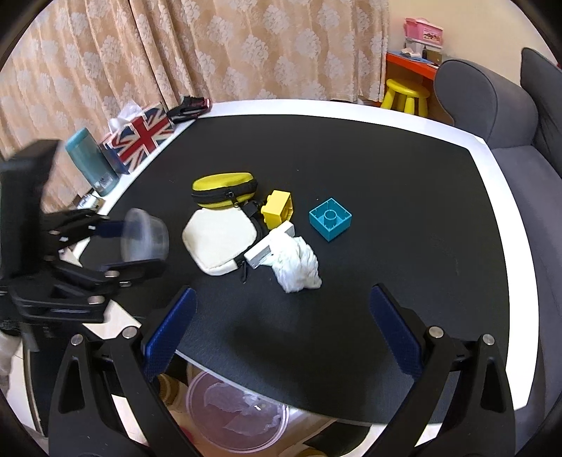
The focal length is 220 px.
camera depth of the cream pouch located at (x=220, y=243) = 0.217 meters.
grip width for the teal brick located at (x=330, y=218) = 0.038 meters.
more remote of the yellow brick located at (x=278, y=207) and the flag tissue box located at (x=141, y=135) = The flag tissue box.
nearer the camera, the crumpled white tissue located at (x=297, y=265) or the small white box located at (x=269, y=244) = The crumpled white tissue.
